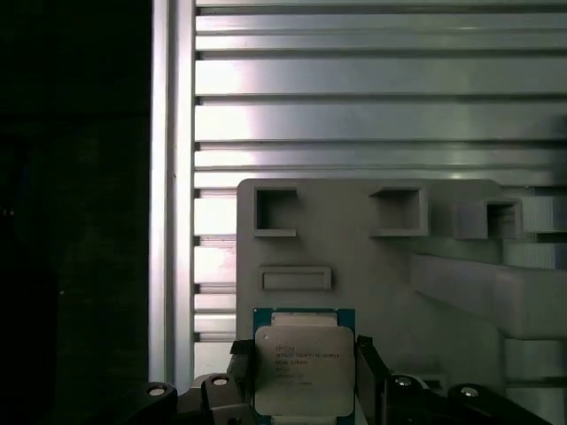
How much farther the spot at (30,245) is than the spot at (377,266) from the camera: 84.1 cm.
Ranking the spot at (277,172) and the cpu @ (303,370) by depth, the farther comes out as the spot at (277,172).
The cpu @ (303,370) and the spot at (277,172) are 18.1 cm apart.
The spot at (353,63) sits 30.1 cm from the camera.
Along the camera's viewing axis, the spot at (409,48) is 30.1 cm out.
